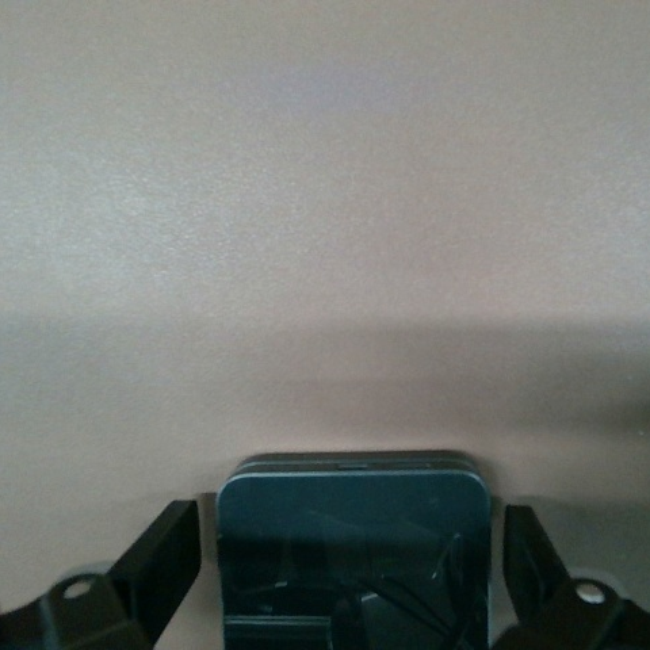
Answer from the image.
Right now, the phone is 2.2cm from the gripper tips.
